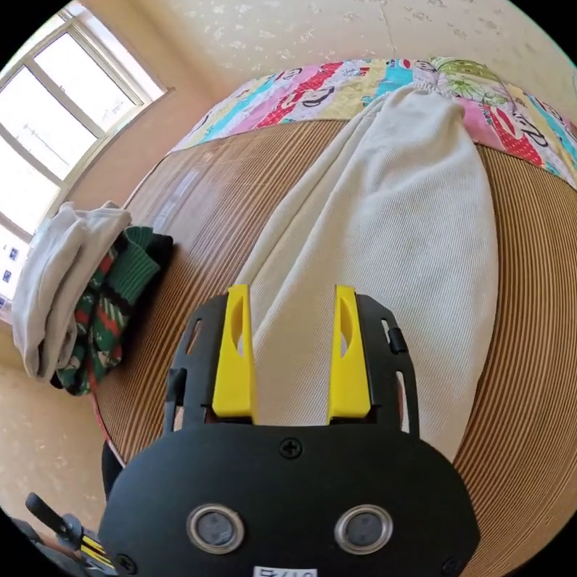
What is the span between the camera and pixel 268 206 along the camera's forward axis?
1.030ft

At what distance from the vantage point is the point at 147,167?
101.1cm

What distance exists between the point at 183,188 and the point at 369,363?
23.90 inches

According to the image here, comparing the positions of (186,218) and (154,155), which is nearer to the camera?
(186,218)

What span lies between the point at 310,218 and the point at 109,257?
34.0 cm

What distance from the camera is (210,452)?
0.135ft

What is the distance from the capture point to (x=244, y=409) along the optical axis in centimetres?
5.9

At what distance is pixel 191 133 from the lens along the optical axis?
75.1cm

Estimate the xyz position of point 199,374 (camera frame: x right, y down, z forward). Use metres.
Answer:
(-0.034, 0.032, 0.069)

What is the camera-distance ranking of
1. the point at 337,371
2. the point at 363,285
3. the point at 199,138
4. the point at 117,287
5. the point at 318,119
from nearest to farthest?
the point at 337,371 < the point at 363,285 < the point at 117,287 < the point at 318,119 < the point at 199,138

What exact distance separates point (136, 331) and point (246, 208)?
0.315m

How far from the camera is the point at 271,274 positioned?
0.226 meters

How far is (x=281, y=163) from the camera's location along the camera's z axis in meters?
0.353

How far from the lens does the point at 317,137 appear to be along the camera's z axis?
35.1cm

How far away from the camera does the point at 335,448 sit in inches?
1.69

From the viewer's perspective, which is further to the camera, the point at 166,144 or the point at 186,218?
the point at 166,144

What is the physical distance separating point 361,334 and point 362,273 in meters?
0.109

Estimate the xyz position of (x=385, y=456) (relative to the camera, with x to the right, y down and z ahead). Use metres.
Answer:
(0.026, 0.045, 0.040)

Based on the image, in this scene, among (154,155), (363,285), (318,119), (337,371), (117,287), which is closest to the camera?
(337,371)

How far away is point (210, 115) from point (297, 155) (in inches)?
33.93

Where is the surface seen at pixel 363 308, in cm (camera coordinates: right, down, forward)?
(3.7, 1.0, 9.7)

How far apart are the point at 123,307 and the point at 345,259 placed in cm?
34.0
